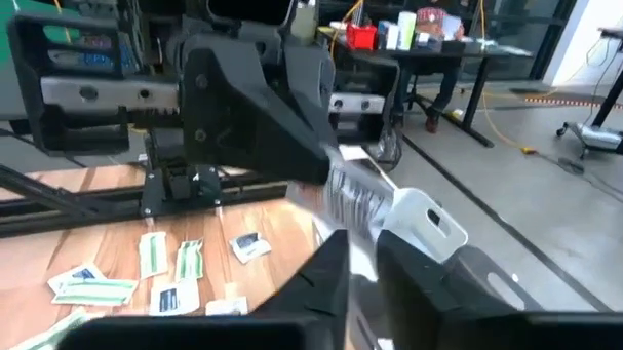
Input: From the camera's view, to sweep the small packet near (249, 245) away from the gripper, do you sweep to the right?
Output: no
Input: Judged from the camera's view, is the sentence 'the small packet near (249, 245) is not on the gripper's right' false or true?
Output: true
